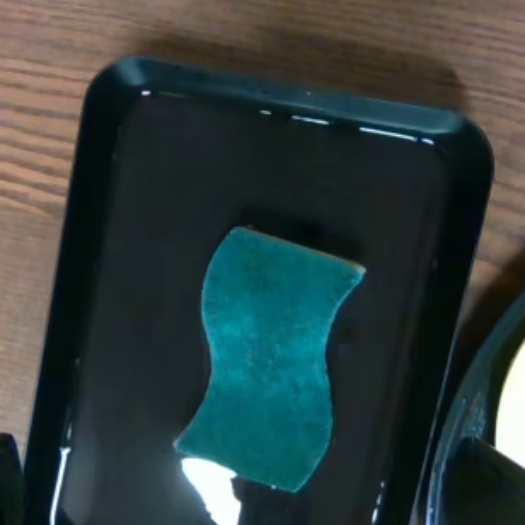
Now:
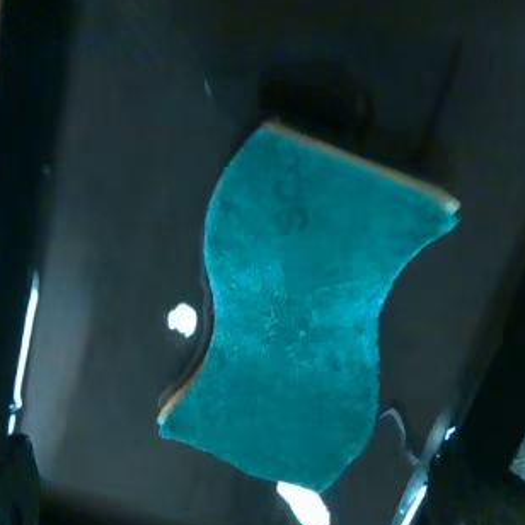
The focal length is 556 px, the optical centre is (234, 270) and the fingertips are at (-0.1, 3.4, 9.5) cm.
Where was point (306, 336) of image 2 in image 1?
[273, 364]
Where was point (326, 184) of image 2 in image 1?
[277, 259]
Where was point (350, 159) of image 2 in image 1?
[291, 243]
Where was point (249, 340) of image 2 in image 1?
[235, 372]
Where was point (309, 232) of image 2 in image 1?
[269, 291]
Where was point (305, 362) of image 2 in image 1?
[275, 383]
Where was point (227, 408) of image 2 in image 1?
[222, 426]
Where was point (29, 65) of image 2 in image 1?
[88, 200]
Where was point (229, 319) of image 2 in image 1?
[221, 359]
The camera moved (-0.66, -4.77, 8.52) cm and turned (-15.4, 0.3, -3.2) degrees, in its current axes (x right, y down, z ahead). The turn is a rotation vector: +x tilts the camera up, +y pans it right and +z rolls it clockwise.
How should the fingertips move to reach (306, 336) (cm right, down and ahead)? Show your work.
Same point in image 1: (273, 364)
Lens distortion: small
With the camera's turn undone = (273, 364) rotated by (15.4, -0.3, 3.2) degrees = (269, 215)
Parallax in y = 215 − 336 = -121 px
Pixels from centre = 215 − 270 = -55 px
Depth = (focal length × move down − pixels from centre × move ahead) / parallax = (556 × (-4.77) − (-55) × 8.52) / (-121) = (-2652.12 − (-468.6)) / (-121) = -2183.52 / (-121) = 18.0 cm
Right of the camera = (x − centre x) × depth / focal length = (306 − 234) × 18.0 / 556 = 2.3 cm
Down from the camera = (y − centre y) × depth / focal length = (336 − 270) × 18.0 / 556 = 2.1 cm
Offset = (right, down, depth) − fingertips = (2.3, 2.1, 18.0) − (-0.1, 3.4, 9.5) = (2.4, -1.3, 8.5) cm
Between the fingers? no
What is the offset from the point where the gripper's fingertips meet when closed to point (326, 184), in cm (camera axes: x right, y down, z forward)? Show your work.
Same point in image 1: (277, 259)
Lens distortion: small
With the camera's turn undone = (277, 259) rotated by (15.4, -0.3, 3.2) degrees = (281, 108)
Parallax in y = 108 − 184 = -76 px
Pixels from centre = 108 − 270 = -162 px
Depth = (focal length × move down − pixels from centre × move ahead) / parallax = (556 × (-4.77) − (-162) × 8.52) / (-76) = (-2652.12 − (-1380.24)) / (-76) = -1271.88 / (-76) = 16.7 cm
Right of the camera = (x − centre x) × depth / focal length = (326 − 234) × 16.7 / 556 = 2.8 cm
Down from the camera = (y − centre y) × depth / focal length = (184 − 270) × 16.7 / 556 = -2.6 cm
Offset = (right, down, depth) − fingertips = (2.8, -2.6, 16.7) − (-0.1, 3.4, 9.5) = (2.9, -6.0, 7.2) cm
Between the fingers? no
